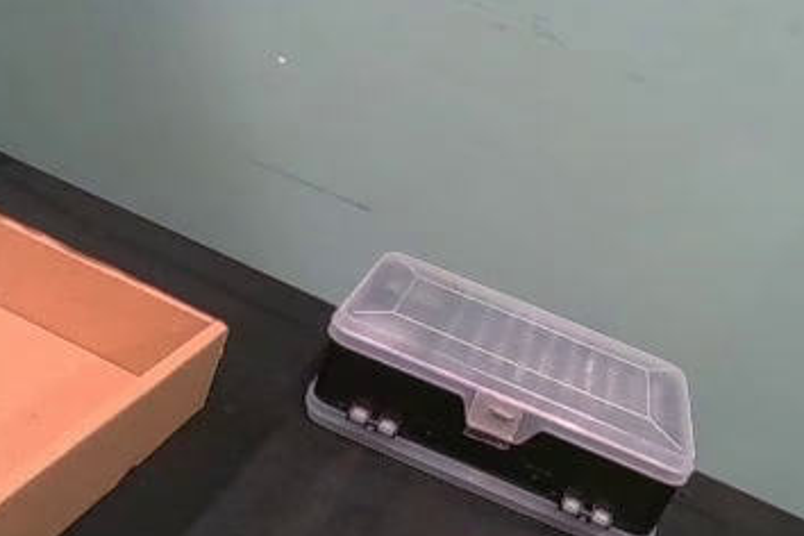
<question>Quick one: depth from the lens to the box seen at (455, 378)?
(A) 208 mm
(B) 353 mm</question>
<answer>(B) 353 mm</answer>
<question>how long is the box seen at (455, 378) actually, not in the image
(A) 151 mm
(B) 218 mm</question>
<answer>(A) 151 mm</answer>
